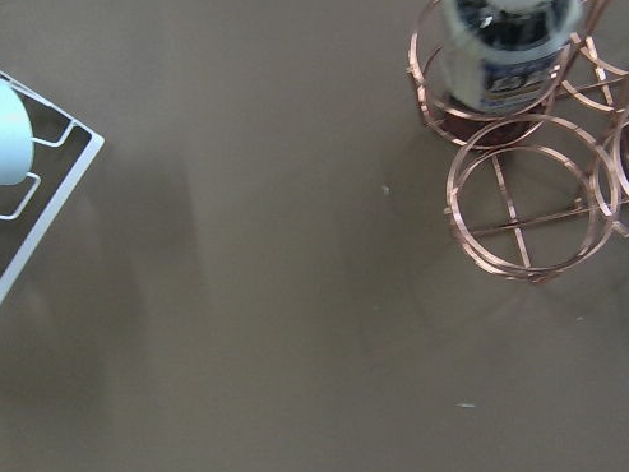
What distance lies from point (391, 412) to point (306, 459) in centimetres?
7.1

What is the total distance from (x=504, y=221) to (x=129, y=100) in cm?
33.1

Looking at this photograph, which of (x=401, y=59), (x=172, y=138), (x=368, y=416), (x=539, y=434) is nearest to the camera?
(x=539, y=434)

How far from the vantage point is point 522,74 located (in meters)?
0.279

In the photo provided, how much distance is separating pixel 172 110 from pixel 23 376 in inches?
10.00

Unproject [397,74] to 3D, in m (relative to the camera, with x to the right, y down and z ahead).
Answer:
(0.065, -0.127, 0.461)

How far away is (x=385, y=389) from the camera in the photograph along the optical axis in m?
0.430

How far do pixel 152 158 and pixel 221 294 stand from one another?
13.2 centimetres

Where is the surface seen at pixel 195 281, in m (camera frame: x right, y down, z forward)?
(-0.094, 0.036, 0.480)

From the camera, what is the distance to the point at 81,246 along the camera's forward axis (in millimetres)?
511

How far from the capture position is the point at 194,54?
1.673 feet

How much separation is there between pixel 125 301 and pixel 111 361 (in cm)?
4.9

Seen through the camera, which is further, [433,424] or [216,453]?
[216,453]

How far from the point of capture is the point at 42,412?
49.8 cm

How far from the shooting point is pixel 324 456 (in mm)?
435

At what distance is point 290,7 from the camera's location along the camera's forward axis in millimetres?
493

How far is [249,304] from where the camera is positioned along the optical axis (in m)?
0.466

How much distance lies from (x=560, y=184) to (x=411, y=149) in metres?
0.111

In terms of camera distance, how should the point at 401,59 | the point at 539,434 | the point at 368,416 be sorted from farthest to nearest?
1. the point at 401,59
2. the point at 368,416
3. the point at 539,434

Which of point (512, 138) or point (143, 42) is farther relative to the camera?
point (143, 42)

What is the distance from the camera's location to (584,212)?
41.2 centimetres

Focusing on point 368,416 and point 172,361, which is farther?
point 172,361

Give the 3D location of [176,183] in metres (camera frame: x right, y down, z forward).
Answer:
(-0.114, -0.044, 0.496)
